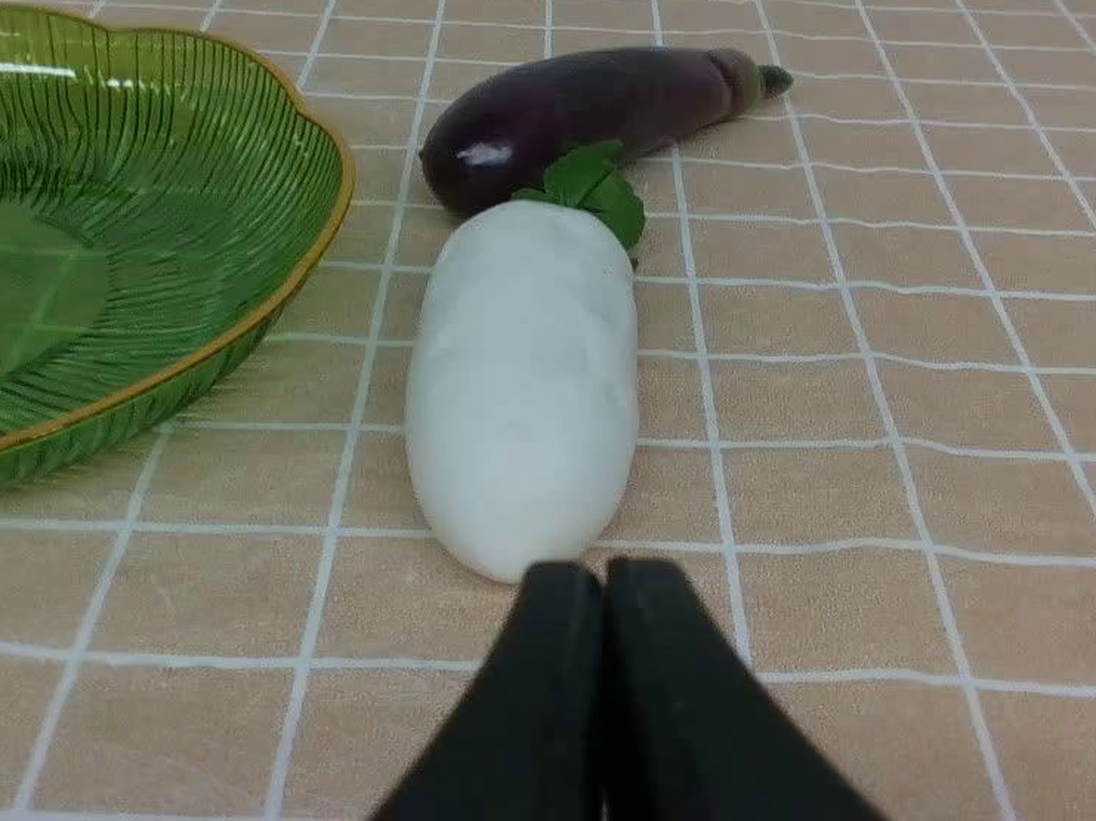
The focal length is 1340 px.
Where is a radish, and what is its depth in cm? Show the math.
Position in the image: (521, 379)
Edges: (411, 358), (636, 365)
Size in the image = √((636 − 411)² + (365 − 358)²) = 225 px
Real size ≈ 5.4 cm
Depth = focal length × real size ÷ size in the image = 1340 × 5.4 ÷ 225 = 32.2 cm
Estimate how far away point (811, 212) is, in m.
0.460
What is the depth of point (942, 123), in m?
0.517
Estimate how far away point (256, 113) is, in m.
0.424
